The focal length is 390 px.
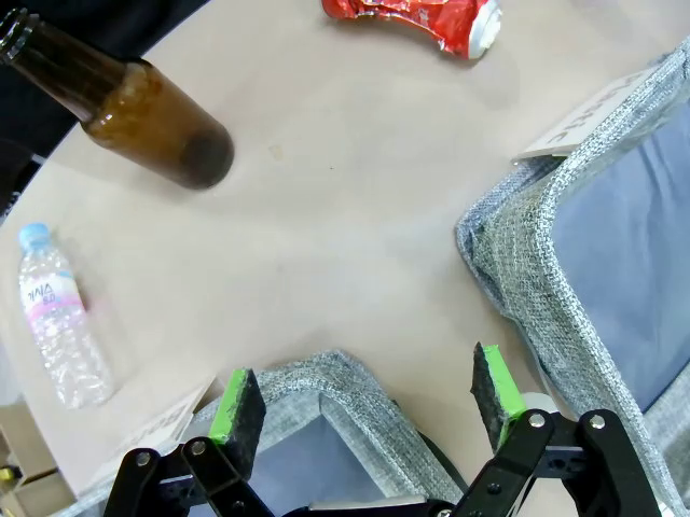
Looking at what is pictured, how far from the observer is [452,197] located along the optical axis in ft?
0.802

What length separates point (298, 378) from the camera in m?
0.181

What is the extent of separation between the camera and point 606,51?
232 millimetres

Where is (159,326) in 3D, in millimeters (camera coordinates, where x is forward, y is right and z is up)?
(272, -142, -48)

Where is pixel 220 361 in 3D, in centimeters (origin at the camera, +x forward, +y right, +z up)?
(26.1, -8.8, -6.8)

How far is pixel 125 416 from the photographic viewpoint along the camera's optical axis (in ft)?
0.891

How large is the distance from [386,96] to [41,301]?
310 mm

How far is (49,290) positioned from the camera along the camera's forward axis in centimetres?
25.1

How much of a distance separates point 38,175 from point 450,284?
41.4 centimetres

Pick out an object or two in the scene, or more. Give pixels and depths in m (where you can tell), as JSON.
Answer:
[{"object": "Bottle basket", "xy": [325, 375], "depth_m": 0.190}, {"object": "brown bottle", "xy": [152, 121], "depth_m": 0.183}, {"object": "Plastic basket", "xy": [539, 270], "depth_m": 0.127}, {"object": "red can", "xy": [415, 16], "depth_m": 0.227}, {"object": "small clear bottle", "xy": [59, 317]}]

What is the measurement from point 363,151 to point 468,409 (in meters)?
0.184

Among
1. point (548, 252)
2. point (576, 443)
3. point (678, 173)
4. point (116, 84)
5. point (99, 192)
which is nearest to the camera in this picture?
point (576, 443)

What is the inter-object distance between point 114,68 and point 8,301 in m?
0.331

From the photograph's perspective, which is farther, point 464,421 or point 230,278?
point 230,278

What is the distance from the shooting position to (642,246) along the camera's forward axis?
0.212 m

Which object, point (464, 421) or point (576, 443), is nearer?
point (576, 443)

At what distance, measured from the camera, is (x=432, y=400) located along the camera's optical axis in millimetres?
235

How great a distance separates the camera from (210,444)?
0.094 metres
